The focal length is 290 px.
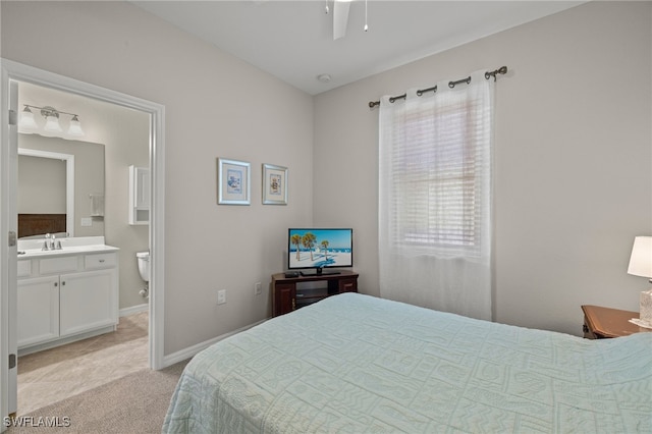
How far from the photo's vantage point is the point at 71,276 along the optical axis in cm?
284

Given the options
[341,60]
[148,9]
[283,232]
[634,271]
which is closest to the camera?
[634,271]

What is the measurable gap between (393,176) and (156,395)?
261 cm

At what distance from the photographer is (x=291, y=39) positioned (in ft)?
8.23

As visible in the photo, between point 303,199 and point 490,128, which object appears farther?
point 303,199

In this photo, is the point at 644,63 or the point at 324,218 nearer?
the point at 644,63

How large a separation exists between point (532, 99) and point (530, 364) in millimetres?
1972

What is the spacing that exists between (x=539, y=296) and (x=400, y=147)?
1692mm

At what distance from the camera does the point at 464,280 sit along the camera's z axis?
2490 millimetres

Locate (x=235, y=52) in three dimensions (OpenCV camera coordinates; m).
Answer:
(-0.85, -1.55, 2.73)

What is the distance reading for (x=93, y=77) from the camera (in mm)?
1926

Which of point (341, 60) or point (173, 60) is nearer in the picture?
point (173, 60)

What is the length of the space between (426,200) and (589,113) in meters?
1.26

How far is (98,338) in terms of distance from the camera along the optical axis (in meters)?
2.97

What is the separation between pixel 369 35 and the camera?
8.00ft

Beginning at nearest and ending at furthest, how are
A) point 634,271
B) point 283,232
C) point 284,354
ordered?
point 284,354, point 634,271, point 283,232

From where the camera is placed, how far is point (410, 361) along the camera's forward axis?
3.92 ft

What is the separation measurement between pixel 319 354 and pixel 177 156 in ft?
6.49

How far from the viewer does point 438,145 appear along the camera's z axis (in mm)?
2605

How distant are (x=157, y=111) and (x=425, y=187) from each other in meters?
2.33

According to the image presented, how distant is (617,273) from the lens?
192 centimetres

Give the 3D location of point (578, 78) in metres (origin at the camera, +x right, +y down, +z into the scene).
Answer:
(1.79, -0.98, 2.06)

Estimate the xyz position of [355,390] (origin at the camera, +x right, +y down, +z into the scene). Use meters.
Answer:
(0.10, 0.60, 0.99)
